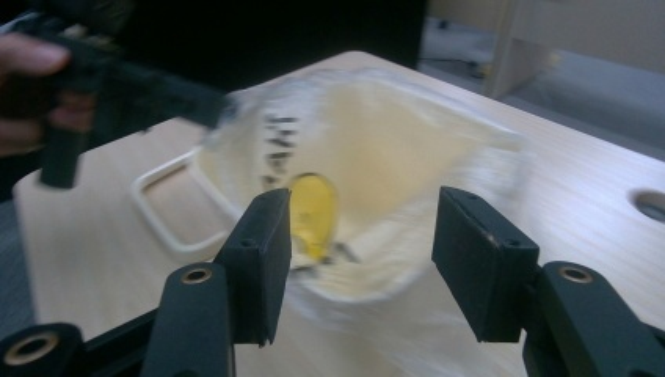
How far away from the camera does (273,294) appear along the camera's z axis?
0.078 meters

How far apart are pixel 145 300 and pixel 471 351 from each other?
0.902ft

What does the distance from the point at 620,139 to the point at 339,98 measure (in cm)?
173.6

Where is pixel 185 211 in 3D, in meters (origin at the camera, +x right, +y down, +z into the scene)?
(-0.164, 0.024, 0.382)

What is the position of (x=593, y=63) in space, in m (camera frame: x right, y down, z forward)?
(1.557, -0.749, 2.002)

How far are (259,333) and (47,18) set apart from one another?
25.8 cm

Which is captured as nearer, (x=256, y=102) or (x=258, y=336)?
(x=258, y=336)

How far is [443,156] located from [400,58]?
1.469 meters

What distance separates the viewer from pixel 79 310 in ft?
0.975

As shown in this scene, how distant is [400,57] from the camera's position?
1583 millimetres

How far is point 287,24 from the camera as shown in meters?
1.024

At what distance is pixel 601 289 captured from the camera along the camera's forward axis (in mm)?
60

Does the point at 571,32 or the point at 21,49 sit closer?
the point at 21,49

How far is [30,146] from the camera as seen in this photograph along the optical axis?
0.252 m

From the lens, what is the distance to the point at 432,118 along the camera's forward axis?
10.21 inches

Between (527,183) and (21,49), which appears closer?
(21,49)

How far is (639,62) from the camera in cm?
126.7

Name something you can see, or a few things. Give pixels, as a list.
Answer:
- yellow scrap (314, 206)
